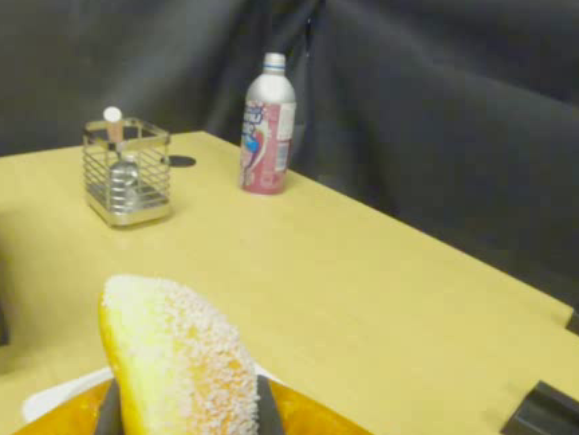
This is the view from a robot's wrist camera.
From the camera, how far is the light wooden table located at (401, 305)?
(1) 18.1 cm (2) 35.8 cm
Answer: 2
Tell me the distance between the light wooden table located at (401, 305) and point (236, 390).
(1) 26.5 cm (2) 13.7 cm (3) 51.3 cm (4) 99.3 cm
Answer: 1
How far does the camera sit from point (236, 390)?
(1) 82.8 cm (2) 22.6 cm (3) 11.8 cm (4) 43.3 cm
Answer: 3
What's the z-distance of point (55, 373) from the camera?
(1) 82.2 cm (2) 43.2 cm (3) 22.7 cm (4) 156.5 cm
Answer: 3
